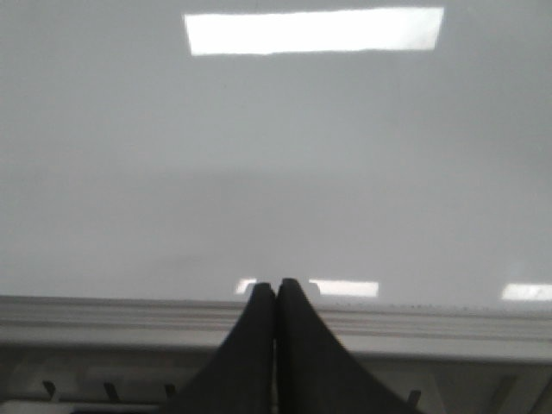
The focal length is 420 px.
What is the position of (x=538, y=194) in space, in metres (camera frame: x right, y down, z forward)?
(0.113, -0.002, 0.186)

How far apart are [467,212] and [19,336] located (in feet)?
0.627

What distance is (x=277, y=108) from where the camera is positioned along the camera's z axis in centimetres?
18.7

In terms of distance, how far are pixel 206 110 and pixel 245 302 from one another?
8.5 cm

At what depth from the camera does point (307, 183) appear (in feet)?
0.607

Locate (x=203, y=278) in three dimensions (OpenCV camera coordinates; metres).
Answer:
(-0.032, 0.034, 0.181)

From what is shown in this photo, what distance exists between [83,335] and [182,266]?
0.046 m

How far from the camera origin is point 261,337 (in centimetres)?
8.4

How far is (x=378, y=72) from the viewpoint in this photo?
0.189 metres

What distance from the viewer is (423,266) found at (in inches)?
7.19

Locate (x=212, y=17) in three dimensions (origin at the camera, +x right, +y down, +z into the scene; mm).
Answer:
(-30, -81, 190)

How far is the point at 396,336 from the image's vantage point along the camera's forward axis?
0.170m

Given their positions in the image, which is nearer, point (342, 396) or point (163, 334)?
point (342, 396)

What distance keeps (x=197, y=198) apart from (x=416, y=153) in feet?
0.321

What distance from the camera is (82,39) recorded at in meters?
0.188

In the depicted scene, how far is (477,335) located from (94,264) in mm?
163

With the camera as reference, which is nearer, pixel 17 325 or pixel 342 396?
pixel 342 396

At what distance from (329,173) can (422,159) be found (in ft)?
0.136

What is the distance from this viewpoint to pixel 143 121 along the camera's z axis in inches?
7.32

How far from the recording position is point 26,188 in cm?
18.2
